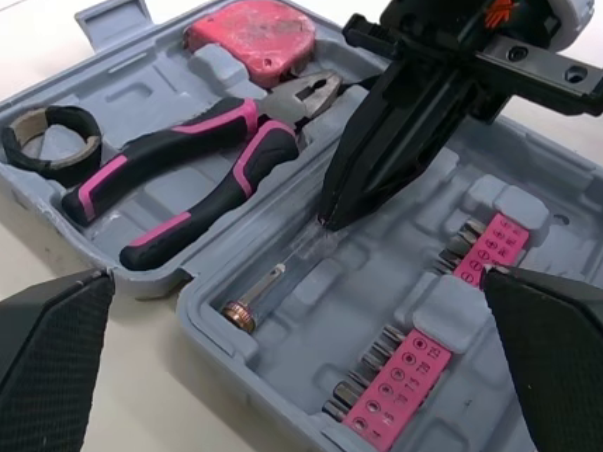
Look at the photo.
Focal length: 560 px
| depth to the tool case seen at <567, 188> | 0.266 m |
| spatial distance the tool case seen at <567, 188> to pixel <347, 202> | 0.122 m |
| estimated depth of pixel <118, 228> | 0.215 m |
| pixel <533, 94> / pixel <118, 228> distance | 0.155 m |
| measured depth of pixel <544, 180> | 0.271 m |
